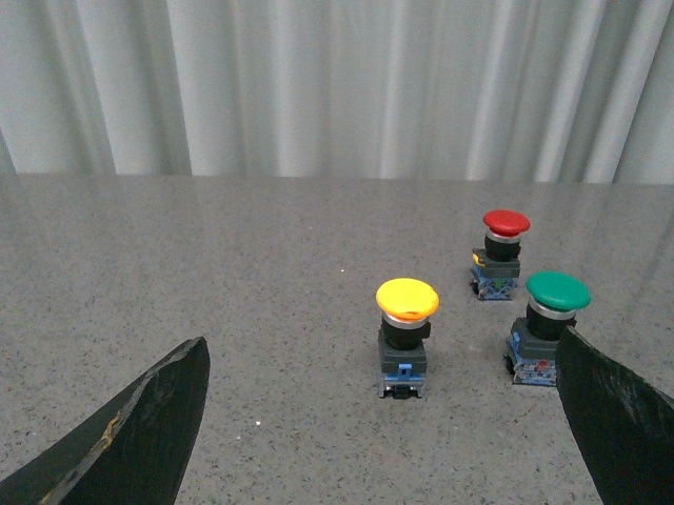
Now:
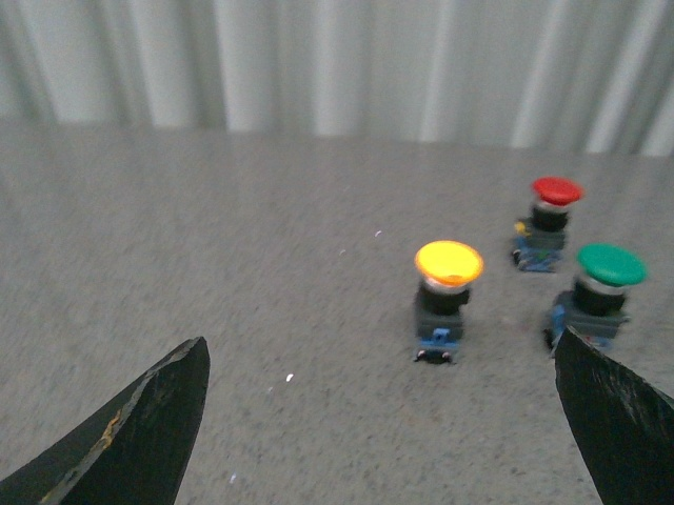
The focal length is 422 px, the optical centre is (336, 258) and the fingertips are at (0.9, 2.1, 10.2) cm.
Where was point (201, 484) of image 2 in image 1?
out of view
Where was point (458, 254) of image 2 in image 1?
[415, 290]
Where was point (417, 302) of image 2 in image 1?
[380, 339]
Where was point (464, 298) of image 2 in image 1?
[425, 331]
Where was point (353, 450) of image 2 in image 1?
[324, 495]
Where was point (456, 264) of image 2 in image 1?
[413, 300]
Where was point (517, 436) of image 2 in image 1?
[484, 465]
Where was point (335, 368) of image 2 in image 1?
[303, 411]
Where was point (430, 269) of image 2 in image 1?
[389, 307]
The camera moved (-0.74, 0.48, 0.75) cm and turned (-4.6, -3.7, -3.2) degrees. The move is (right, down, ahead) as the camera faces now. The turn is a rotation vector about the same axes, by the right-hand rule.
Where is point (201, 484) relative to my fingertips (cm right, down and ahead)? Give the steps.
In image 1: out of view, so can't triangulate
Estimated depth ≈ 20.9 cm
Right of the camera ≈ -6.8 cm
Down from the camera ≈ 11.3 cm
Offset = (right, down, depth) − fingertips = (-6.8, 11.3, 20.9) − (0.9, 2.1, 10.2) = (-7.7, 9.2, 10.7) cm
Between the fingers? no
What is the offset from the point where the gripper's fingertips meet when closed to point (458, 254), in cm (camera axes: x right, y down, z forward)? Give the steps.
In image 1: (415, 290)
Lens distortion: small
Without the rotation = (415, 290) rotated by (4.6, 3.7, 3.2) degrees = (442, 261)
Shift in x = 442 − 458 = -16 px
Pixels from centre = 442 − 336 = 106 px
Depth = (focal length × move right − pixels from centre × move ahead) ÷ shift = (422 × (-0.74) − 106 × 0.75) ÷ (-16) = (-312.28 − 79.5) ÷ (-16) = -391.78 ÷ (-16) = 24.5 cm
Right of the camera = (x − centre x) × depth ÷ focal length = (458 − 336) × 24.5 ÷ 422 = 7.1 cm
Down from the camera = (y − centre y) × depth ÷ focal length = (254 − 258) × 24.5 ÷ 422 = -0.2 cm
Offset = (right, down, depth) − fingertips = (7.1, -0.2, 24.5) − (0.9, 2.1, 10.2) = (6.2, -2.3, 14.3) cm
Between the fingers? no
